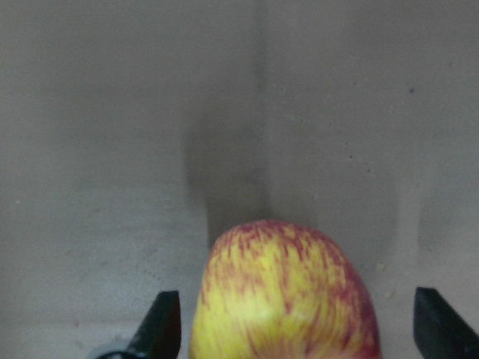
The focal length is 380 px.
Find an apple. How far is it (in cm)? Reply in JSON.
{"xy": [284, 296], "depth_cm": 10.6}
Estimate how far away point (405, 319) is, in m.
0.174
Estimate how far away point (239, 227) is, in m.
0.139
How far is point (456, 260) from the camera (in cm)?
17.0
